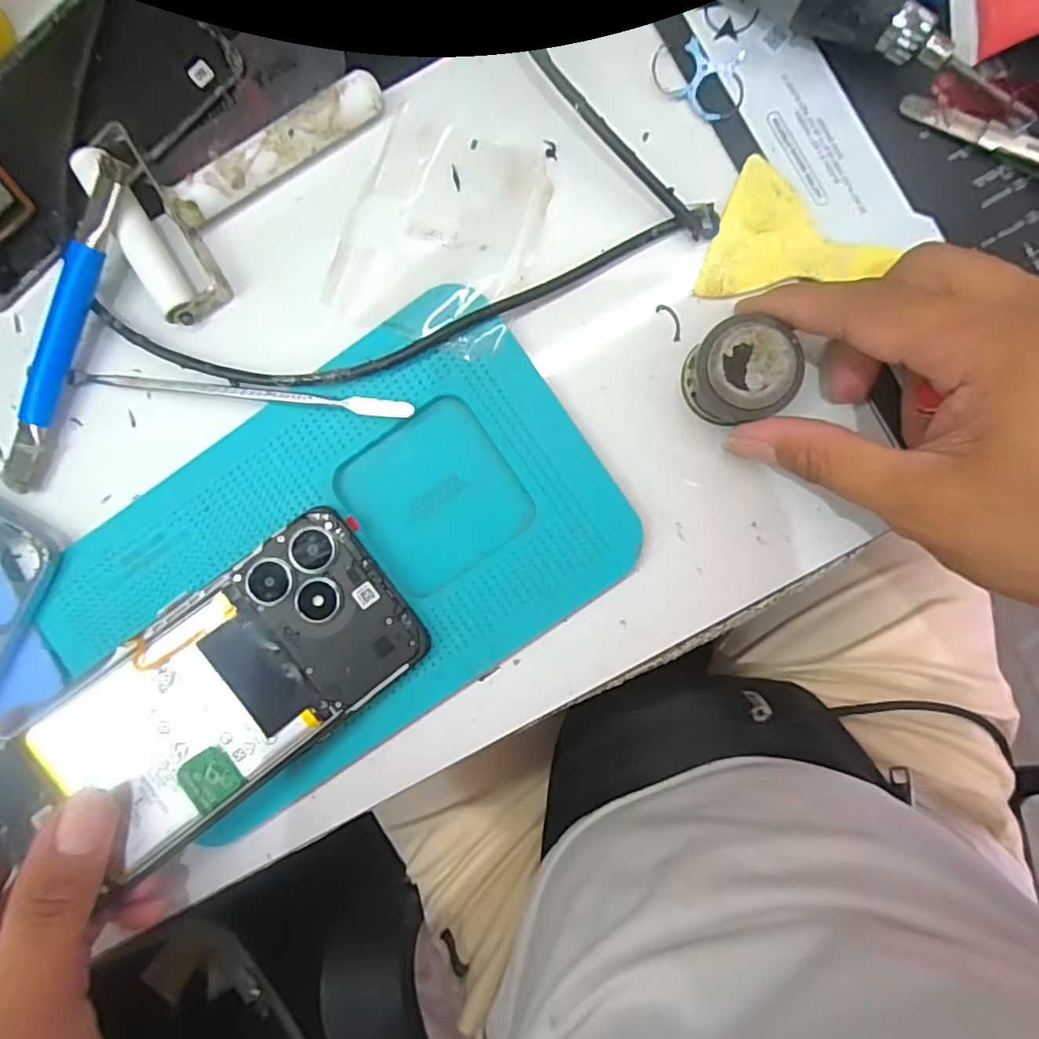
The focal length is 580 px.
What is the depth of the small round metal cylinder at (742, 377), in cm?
22.1
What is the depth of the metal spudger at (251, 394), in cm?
23.1
